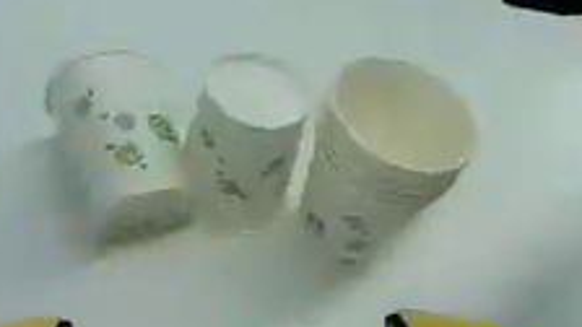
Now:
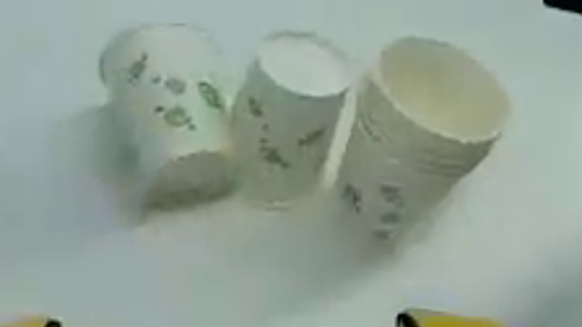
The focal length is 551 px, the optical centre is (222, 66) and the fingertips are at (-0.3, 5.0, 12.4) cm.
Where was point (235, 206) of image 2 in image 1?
[194, 236]
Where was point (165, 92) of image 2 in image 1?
[114, 129]
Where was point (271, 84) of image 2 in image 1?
[223, 115]
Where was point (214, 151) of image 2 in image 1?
[167, 189]
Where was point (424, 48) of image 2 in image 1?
[382, 67]
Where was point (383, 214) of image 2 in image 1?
[347, 241]
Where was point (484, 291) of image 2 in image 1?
[460, 301]
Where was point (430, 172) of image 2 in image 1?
[390, 202]
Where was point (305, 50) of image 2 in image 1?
[257, 74]
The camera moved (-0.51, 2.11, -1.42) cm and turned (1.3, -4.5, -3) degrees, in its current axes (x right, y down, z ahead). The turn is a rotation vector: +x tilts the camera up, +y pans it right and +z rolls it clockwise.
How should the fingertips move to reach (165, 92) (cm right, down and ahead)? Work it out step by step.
Match in image 1: (114, 129)
Lens distortion: small
With the camera's turn undone = (114, 129) rotated by (-1.3, 4.5, 3) degrees = (155, 136)
Disparity in y = 136 − 92 = 44 px
Pixels from centre = 136 − 66 = 70 px
Depth = (focal length × move down − pixels from centre × move ahead) / disparity = (551 × 2.11 − 70 × (-1.42)) / 44 = (1162.61 − (-99.4)) / 44 = 1262.01 / 44 = 28.7 cm
Right of the camera = (x − centre x) × depth / focal length = (165 − 222) × 28.7 / 551 = -3.0 cm
Down from the camera = (y − centre y) × depth / focal length = (92 − 66) × 28.7 / 551 = 1.4 cm
From the fingertips = (right, down, depth) − fingertips = (-3.0, 1.4, 28.7) − (-0.3, 5.0, 12.4) = (-2.7, -3.6, 16.3) cm
If I closed now, would that point be between the fingertips? no
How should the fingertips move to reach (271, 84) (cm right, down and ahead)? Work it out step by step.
Match in image 1: (223, 115)
Lens distortion: small
With the camera's turn undone = (223, 115) rotated by (-1.3, 4.5, 3) degrees = (263, 129)
Disparity in y = 129 − 84 = 45 px
Pixels from centre = 129 − 66 = 63 px
Depth = (focal length × move down − pixels from centre × move ahead) / disparity = (551 × 2.11 − 63 × (-1.42)) / 45 = (1162.61 − (-89.46)) / 45 = 1252.07 / 45 = 27.8 cm
Right of the camera = (x − centre x) × depth / focal length = (271 − 222) × 27.8 / 551 = 2.5 cm
Down from the camera = (y − centre y) × depth / focal length = (84 − 66) × 27.8 / 551 = 0.9 cm
From the fingertips = (right, down, depth) − fingertips = (2.5, 0.9, 27.8) − (-0.3, 5.0, 12.4) = (2.8, -4.1, 15.4) cm
If I closed now, would that point be between the fingertips? no
